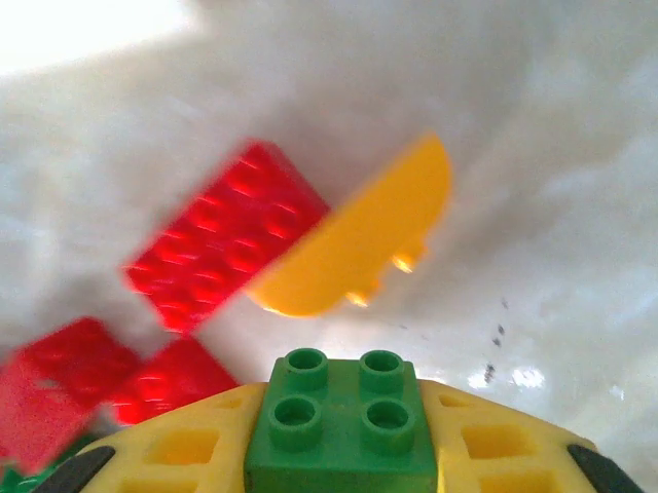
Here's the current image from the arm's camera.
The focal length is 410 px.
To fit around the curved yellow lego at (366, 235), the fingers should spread 2 cm.
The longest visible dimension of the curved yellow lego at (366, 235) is 6 cm.
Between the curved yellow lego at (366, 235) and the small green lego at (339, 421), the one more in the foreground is the small green lego.
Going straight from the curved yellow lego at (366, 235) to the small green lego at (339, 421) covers 5 cm.
